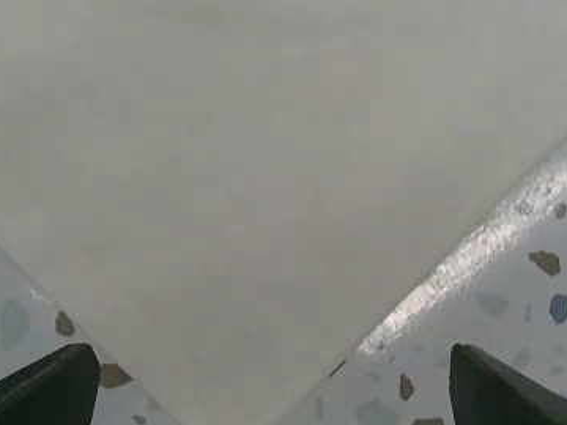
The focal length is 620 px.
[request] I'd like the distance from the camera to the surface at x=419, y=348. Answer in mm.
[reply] 310
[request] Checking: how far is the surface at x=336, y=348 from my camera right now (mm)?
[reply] 306
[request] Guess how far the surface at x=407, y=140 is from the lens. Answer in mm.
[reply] 316
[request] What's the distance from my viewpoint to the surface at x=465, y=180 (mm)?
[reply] 317
